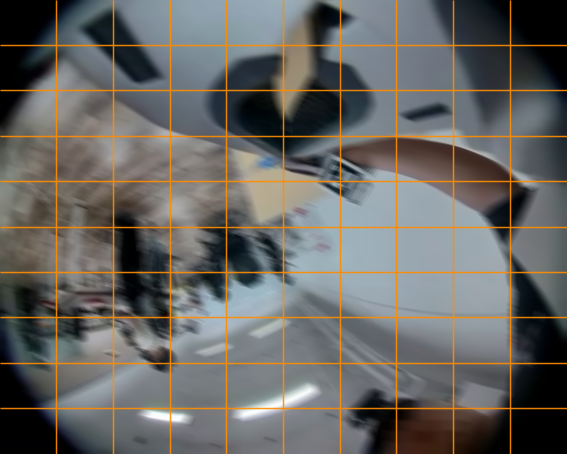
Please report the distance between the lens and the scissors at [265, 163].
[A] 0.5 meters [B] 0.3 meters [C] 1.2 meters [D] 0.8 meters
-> B
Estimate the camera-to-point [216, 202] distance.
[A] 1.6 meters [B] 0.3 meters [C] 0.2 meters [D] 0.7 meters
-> A
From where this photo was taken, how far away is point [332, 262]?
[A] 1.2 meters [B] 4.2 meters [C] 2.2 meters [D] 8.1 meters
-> C
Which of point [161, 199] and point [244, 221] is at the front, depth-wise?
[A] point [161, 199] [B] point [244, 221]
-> A
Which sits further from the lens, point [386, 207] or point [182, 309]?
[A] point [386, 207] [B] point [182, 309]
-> B
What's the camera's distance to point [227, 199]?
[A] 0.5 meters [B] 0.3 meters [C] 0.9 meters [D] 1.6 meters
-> D
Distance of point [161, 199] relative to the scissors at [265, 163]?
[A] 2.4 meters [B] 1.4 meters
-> B
